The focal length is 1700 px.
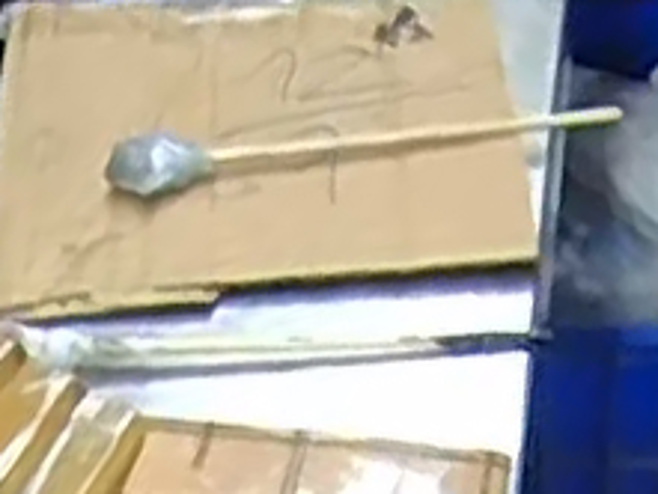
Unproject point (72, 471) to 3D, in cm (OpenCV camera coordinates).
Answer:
(-8.1, 7.1, 54.3)

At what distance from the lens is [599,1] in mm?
1524

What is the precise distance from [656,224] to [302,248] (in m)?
0.716

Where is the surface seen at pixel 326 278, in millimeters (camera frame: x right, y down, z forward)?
(-1, 11, 625)

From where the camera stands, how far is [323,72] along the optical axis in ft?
2.326

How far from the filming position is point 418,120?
68.4 centimetres

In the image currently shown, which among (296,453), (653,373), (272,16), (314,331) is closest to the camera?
(296,453)

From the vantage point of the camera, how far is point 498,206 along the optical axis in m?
0.636

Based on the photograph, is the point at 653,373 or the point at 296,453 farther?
the point at 653,373

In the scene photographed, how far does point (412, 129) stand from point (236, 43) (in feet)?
0.312

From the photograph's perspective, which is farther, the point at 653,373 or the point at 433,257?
the point at 653,373

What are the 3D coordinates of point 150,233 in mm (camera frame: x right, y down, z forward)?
(-68, -5, 644)

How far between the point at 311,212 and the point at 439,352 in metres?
0.087

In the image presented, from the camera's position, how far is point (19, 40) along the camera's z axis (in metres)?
0.723

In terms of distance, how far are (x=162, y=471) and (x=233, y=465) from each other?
23 millimetres

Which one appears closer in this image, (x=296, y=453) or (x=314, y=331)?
(x=296, y=453)

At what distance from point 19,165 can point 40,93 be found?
38mm

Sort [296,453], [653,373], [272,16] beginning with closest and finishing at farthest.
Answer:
[296,453]
[272,16]
[653,373]

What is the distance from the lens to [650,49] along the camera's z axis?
1.565 m

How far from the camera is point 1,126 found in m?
0.691

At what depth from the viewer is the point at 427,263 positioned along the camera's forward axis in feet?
2.031

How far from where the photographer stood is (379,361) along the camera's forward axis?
59.2 centimetres

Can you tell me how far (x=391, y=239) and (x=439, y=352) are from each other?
0.058 meters
